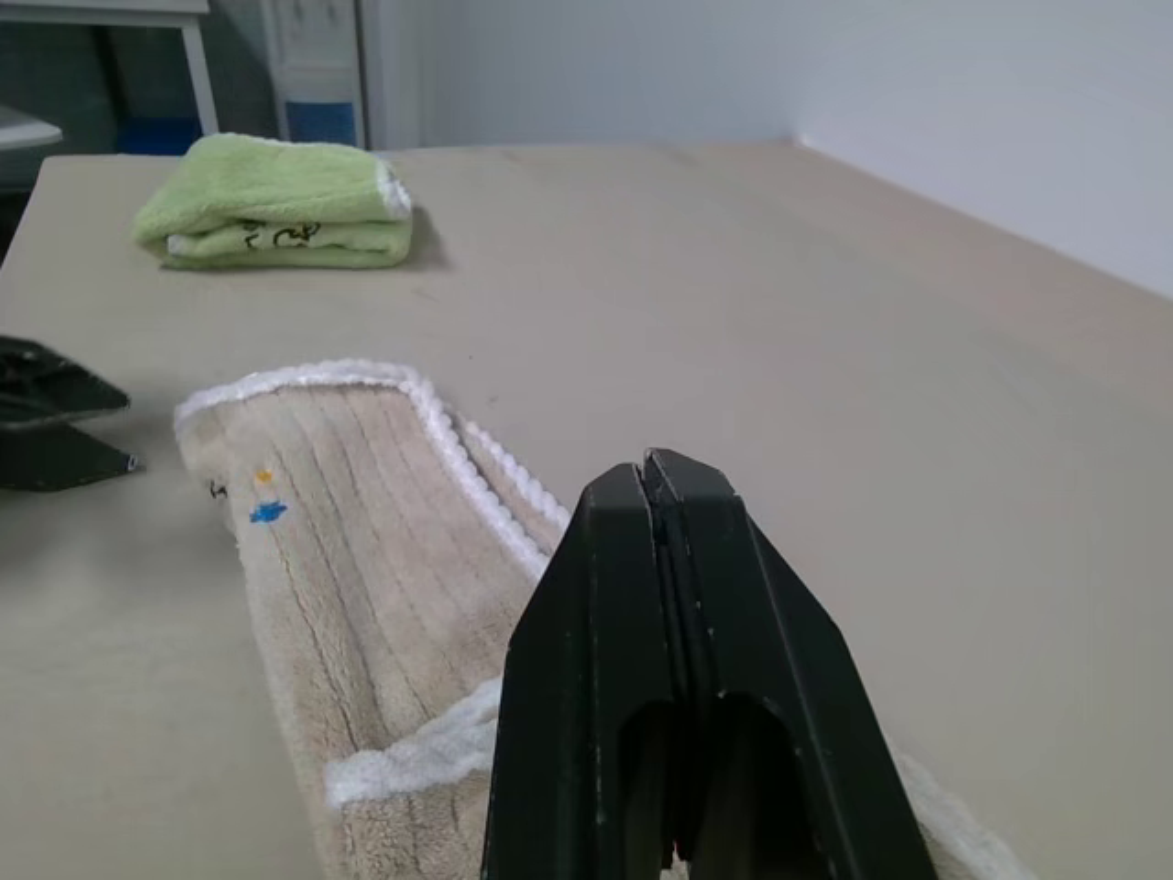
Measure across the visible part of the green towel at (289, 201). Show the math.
Physical span ≈ 15.6 cm
Edges: (149, 201), (409, 201)
Span in pixels = 409 - 149 = 260 px
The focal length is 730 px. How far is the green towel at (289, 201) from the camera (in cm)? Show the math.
Depth = focal length · physical span / span in pixels = 730 · 15.6 / 260 = 43.8 cm
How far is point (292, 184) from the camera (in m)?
0.467
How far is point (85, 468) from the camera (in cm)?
27.2
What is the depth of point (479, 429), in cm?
32.1
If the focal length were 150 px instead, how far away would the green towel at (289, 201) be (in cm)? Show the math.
Depth = focal length · physical span / span in pixels = 150 · 15.6 / 260 = 9.0 cm
